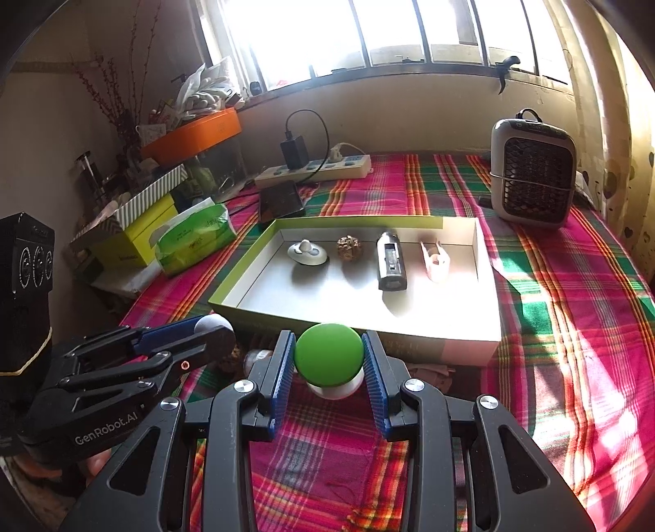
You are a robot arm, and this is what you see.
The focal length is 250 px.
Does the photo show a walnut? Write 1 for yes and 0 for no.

1

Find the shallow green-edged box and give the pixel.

column 246, row 270

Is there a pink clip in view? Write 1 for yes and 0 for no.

1

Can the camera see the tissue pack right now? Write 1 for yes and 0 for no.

1

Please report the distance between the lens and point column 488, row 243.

24.3 cm.

